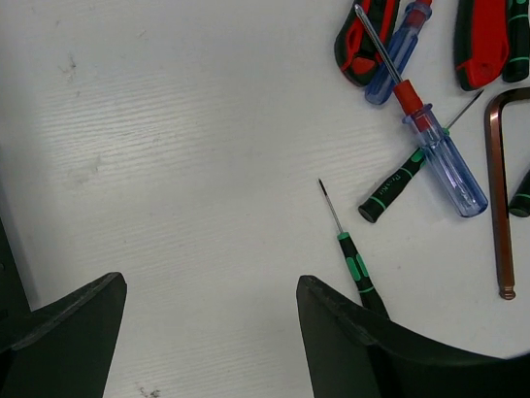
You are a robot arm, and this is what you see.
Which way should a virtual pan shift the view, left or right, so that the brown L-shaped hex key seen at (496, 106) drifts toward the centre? Right.
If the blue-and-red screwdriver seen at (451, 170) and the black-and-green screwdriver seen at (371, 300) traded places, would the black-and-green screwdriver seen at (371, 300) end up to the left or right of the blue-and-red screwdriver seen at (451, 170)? Right.
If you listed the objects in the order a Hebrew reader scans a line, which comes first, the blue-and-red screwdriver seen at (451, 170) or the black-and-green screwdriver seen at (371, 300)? The blue-and-red screwdriver.
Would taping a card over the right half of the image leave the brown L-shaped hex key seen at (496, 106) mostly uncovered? No.
